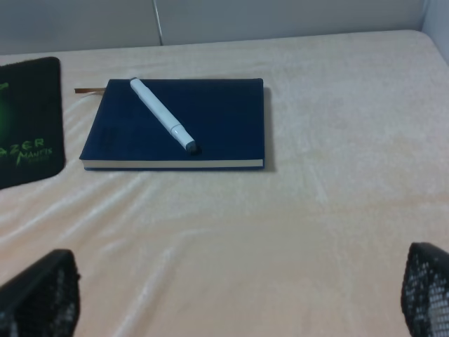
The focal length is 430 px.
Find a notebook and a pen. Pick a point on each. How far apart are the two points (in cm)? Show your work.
Notebook: pixel (220, 111), depth ≈ 53.4 cm
Pen: pixel (161, 112), depth ≈ 52.3 cm
Difference across the image ≈ 7.2 cm
Depth difference = 53.4 - 52.3 = 1.1 cm
Distance = √(difference across the image² + depth difference²) = √(7.2² + 1.1²) = 7.3 cm
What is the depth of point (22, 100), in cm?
58.9
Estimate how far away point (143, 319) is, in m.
0.371
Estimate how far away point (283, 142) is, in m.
0.516
